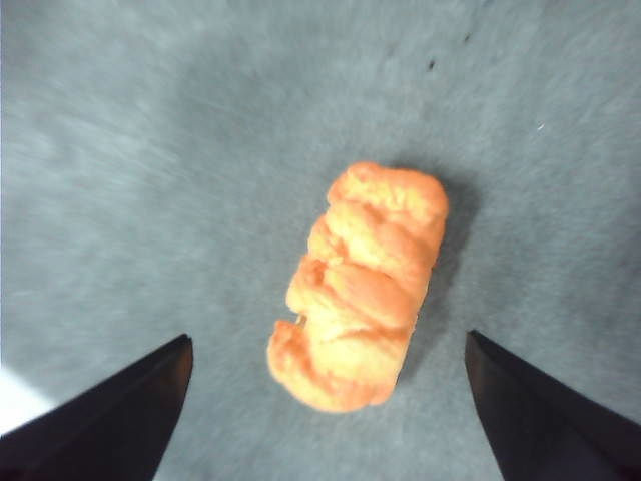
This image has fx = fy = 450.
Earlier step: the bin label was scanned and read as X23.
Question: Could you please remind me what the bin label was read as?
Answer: X23

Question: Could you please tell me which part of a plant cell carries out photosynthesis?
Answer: The chloroplast

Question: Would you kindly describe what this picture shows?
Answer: A lumpy orange object lies on a grey surface, with two dark gripper tips reaching in from the bottom corners.

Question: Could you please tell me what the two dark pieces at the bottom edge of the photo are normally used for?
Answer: They are normally used for gripping and picking up objects.

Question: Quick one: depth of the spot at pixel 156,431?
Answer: 10.2 cm

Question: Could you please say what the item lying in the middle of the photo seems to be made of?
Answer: It seems to be made of a soft, crumpled material, perhaps fabric or foam.

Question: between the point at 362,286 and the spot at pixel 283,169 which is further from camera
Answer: the spot at pixel 283,169

